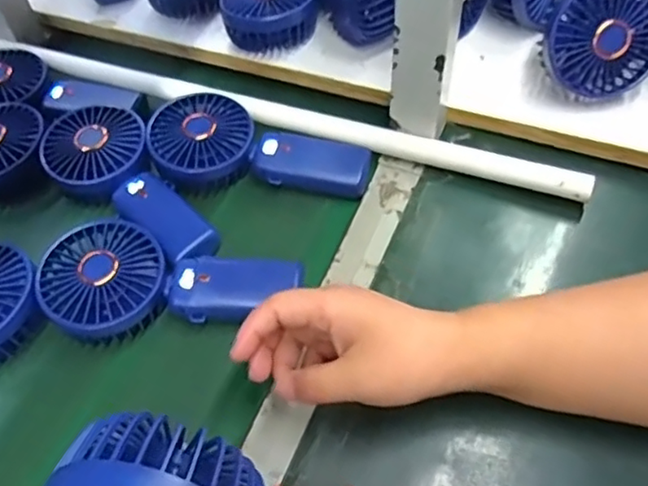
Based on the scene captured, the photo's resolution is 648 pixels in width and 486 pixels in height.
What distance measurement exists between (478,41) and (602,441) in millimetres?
339

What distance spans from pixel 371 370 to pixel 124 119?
31.1 cm

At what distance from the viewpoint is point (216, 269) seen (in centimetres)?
43.3

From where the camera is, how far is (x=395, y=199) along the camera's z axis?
0.488 metres

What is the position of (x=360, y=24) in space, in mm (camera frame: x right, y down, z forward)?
(31, -191, 536)

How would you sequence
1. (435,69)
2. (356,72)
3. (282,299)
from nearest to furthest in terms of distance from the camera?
(282,299) → (435,69) → (356,72)

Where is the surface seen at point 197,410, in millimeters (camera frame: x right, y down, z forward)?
(-88, 116, 425)

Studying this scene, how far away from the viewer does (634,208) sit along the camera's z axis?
18.50 inches

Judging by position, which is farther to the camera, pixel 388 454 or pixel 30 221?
pixel 30 221

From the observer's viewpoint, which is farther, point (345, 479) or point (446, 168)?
point (446, 168)

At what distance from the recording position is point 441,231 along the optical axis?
46.7 cm

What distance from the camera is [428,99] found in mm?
460

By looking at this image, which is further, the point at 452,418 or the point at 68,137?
the point at 68,137

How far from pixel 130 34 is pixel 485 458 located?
1.615ft

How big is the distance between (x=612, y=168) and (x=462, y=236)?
13.3cm

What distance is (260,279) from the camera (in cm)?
42.9

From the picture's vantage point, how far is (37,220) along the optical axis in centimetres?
51.3

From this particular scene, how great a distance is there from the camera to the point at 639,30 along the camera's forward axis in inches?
18.69

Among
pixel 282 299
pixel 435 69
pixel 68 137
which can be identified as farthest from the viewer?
pixel 68 137

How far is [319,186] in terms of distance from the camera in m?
0.486

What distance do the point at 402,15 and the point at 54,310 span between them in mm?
306

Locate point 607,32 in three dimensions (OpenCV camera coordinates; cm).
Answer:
(21.0, -15.6, 46.7)

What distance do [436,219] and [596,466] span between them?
192 mm
